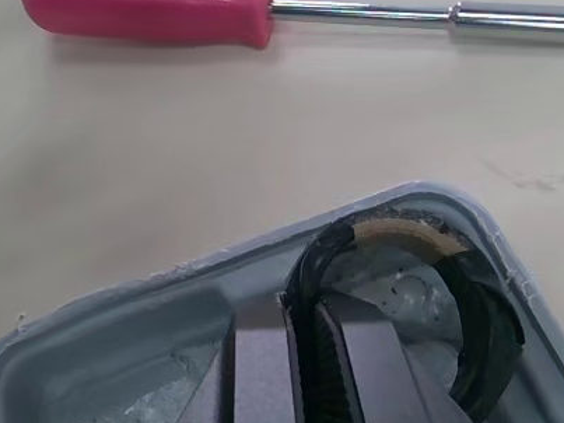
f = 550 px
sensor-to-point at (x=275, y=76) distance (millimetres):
180
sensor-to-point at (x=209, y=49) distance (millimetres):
192
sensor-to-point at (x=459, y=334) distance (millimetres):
106
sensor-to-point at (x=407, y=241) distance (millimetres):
102
